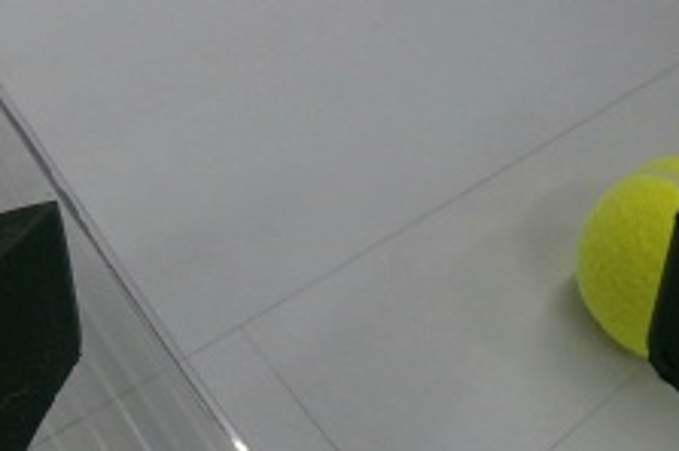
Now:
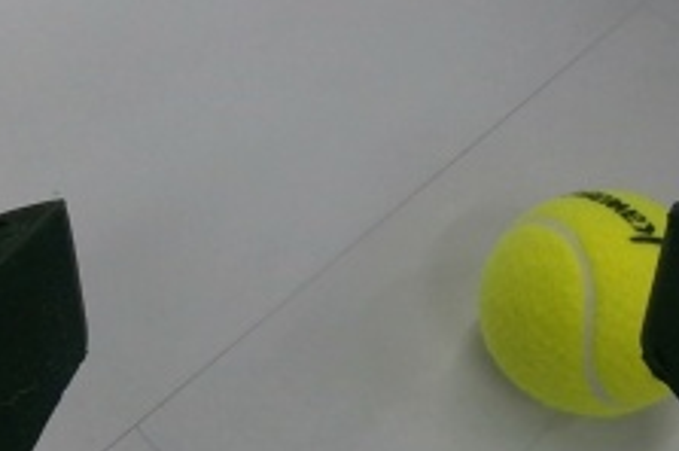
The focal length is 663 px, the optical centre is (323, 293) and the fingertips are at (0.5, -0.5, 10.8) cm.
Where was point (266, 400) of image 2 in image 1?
[363, 321]
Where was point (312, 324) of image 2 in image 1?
[410, 261]
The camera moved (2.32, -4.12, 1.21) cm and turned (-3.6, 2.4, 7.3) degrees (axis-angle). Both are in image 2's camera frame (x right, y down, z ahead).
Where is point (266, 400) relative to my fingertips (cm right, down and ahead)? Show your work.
In image 1: (363, 321)
Lens distortion: small
Without the rotation = (363, 321) rotated by (3.6, -2.4, -7.3) degrees = (336, 276)
Shift in y = 276 − 400 = -124 px
Pixels from centre = 276 − 293 = -17 px
Depth = (focal length × move down − pixels from centre × move ahead) ÷ shift = (663 × (-4.12) − (-17) × 1.21) ÷ (-124) = (-2731.56 − (-20.57)) ÷ (-124) = -2710.99 ÷ (-124) = 21.9 cm
Right of the camera = (x − centre x) × depth ÷ focal length = (266 − 323) × 21.9 ÷ 663 = -1.9 cm
Down from the camera = (y − centre y) × depth ÷ focal length = (400 − 293) × 21.9 ÷ 663 = 3.5 cm
From the fingertips = (right, down, depth) − fingertips = (-1.9, 3.5, 21.9) − (0.5, -0.5, 10.8) = (-2.4, 4.0, 11.1) cm
Between the fingers? no
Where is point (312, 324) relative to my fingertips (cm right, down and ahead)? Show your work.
In image 1: (410, 261)
Lens distortion: small
Without the rotation = (410, 261) rotated by (3.6, -2.4, -7.3) degrees = (375, 210)
Shift in y = 210 − 324 = -114 px
Pixels from centre = 210 − 293 = -83 px
Depth = (focal length × move down − pixels from centre × move ahead) ÷ shift = (663 × (-4.12) − (-83) × 1.21) ÷ (-114) = (-2731.56 − (-100.43)) ÷ (-114) = -2631.13 ÷ (-114) = 23.1 cm
Right of the camera = (x − centre x) × depth ÷ focal length = (312 − 323) × 23.1 ÷ 663 = -0.4 cm
Down from the camera = (y − centre y) × depth ÷ focal length = (324 − 293) × 23.1 ÷ 663 = 1.1 cm
From the fingertips = (right, down, depth) − fingertips = (-0.4, 1.1, 23.1) − (0.5, -0.5, 10.8) = (-0.9, 1.6, 12.3) cm
Between the fingers? no
